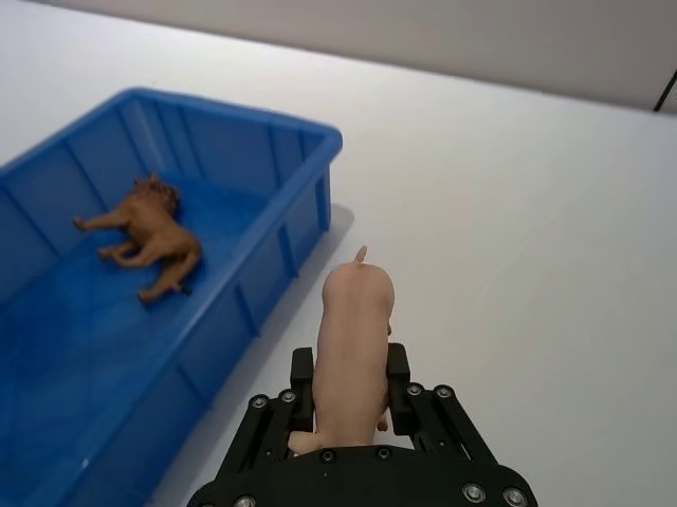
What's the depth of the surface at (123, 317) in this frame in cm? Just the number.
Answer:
26
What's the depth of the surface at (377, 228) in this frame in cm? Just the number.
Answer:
30
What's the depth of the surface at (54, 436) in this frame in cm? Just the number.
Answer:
21
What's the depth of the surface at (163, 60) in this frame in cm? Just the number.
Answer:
50
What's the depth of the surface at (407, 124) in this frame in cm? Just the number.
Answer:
39
